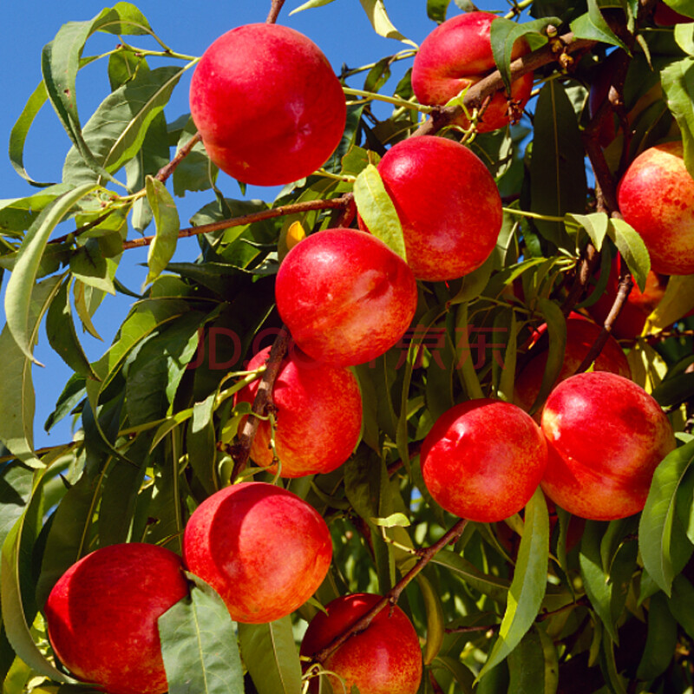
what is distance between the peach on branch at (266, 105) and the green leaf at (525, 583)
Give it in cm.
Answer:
Roughly 25.3 cm.
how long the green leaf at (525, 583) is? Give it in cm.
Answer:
9.3 cm, roughly.
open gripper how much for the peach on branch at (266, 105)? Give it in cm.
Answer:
Just about 7.1 cm.
